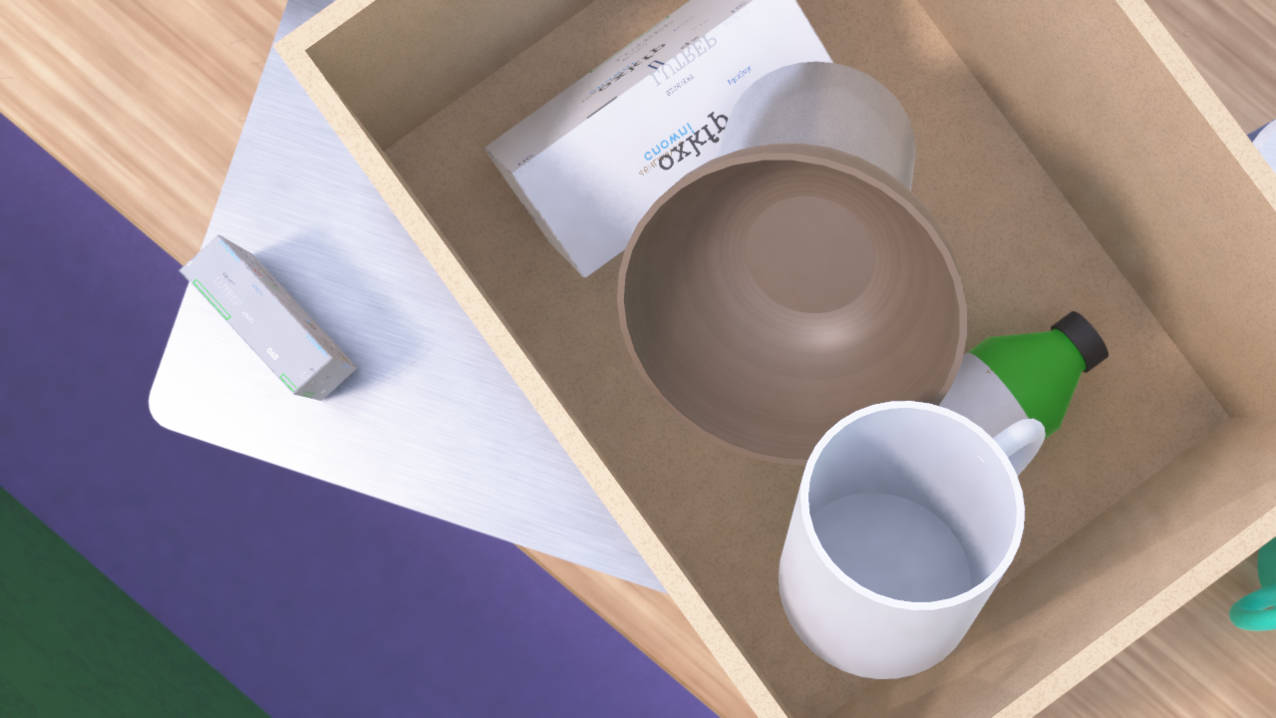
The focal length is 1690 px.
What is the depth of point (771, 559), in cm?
89.4
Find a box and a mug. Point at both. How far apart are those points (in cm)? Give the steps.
Box: at (644, 121), depth ≈ 80.7 cm
Mug: at (902, 535), depth ≈ 74.8 cm
Offset across the image ≈ 22.3 cm
Depth offset = 80.7 − 74.8 = 5.9 cm
Straight-line distance = √(offset across the image² + depth offset²) = √(22.3² + 5.9²) = 23.1 cm
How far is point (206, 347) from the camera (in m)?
0.904
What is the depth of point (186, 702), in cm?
151.2
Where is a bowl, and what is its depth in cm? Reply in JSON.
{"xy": [790, 297], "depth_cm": 76.2}
